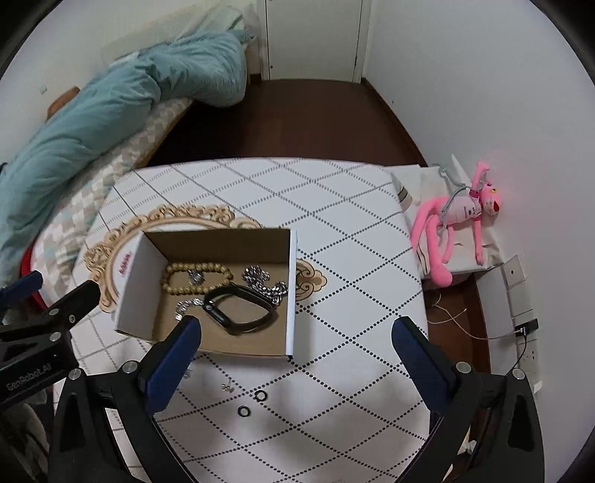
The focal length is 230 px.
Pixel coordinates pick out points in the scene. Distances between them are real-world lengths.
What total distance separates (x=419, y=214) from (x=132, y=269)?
70.0 cm

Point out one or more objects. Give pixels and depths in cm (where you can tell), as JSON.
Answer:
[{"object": "pink plush toy", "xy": [459, 210], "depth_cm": 56.9}, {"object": "black band", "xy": [240, 308]}, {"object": "table", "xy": [335, 208], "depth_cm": 32.6}, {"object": "open cardboard box", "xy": [132, 282], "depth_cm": 20.0}, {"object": "wooden bead bracelet", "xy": [197, 268]}, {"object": "silver chain", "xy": [260, 286]}]

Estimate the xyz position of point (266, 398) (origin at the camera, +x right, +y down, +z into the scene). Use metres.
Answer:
(-0.031, 0.153, 0.204)

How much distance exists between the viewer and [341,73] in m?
1.610

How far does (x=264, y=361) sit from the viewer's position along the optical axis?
0.736ft

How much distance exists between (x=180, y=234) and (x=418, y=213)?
2.113ft

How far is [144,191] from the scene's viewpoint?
13.87 inches

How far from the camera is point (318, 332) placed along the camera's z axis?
241 millimetres

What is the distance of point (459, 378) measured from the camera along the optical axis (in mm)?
54

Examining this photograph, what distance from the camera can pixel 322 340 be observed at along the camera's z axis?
237 mm

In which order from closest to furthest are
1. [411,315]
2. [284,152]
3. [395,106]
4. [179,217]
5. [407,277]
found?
[411,315] → [407,277] → [179,217] → [284,152] → [395,106]

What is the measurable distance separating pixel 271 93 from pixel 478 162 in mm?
1571

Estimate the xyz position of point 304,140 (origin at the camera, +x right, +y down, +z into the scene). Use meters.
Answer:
(0.043, -0.605, 1.137)

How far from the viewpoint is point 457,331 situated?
0.633 meters

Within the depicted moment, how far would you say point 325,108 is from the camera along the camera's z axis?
4.420 ft

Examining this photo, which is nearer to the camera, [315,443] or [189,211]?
[315,443]

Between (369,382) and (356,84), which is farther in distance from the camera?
(356,84)

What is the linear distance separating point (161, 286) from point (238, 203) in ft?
0.534
